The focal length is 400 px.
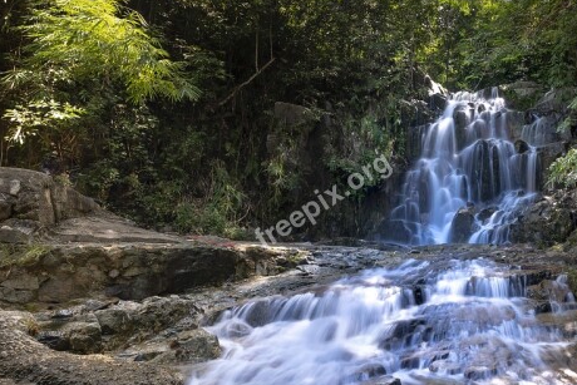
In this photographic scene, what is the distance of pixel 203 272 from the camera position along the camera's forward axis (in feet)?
24.3

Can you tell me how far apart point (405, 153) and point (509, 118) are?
3.40 meters

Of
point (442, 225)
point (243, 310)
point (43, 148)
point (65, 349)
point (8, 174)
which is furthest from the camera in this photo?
point (442, 225)

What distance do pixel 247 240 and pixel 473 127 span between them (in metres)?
7.87

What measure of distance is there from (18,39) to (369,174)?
27.7ft

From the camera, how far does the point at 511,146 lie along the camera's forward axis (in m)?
11.2

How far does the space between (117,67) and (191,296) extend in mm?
4664

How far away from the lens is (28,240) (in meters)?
6.72

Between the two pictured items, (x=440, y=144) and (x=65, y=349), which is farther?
(x=440, y=144)

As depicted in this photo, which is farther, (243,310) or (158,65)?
(158,65)

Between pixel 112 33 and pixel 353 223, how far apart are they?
25.0 feet

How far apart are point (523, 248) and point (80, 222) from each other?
28.5 feet

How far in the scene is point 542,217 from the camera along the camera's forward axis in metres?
8.04

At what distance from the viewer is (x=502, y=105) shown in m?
13.0

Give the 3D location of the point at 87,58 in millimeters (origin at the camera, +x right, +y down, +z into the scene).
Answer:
(-3422, -2274, 8240)

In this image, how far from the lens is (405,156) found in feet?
42.3

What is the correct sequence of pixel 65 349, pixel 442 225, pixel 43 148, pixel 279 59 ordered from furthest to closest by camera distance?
pixel 279 59, pixel 442 225, pixel 43 148, pixel 65 349

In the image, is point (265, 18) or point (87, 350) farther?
point (265, 18)

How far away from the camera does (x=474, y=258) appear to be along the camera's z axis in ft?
24.1

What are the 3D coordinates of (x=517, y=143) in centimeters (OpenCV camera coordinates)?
(669, -141, 1108)

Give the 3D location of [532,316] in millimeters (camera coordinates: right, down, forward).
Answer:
(3194, 1619, 4681)

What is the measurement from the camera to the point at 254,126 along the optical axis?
13.1m

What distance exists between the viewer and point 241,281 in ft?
25.1
